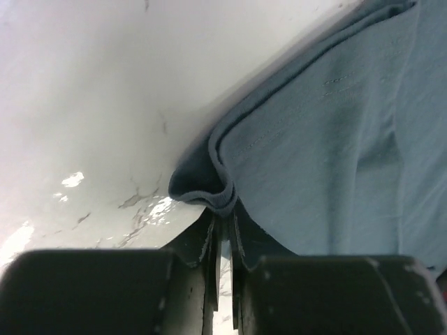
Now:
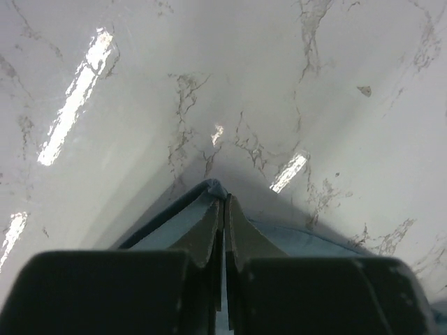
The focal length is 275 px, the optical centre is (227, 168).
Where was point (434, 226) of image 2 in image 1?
out of view
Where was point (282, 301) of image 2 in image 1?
on the gripper
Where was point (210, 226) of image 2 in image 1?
on the gripper
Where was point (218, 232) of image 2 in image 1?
on the gripper
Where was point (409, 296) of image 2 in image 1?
on the gripper
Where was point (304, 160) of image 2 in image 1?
out of view
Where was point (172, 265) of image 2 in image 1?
on the gripper
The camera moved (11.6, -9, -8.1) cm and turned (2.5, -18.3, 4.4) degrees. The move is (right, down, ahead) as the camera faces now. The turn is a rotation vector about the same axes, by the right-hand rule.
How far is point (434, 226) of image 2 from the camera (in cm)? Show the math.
Same point in image 1: out of view, so can't triangulate
Depth ≈ 26.3 cm
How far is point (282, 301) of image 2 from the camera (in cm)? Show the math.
Same point in image 1: it moves with the camera, so can't triangulate
Depth ≈ 3.0 cm
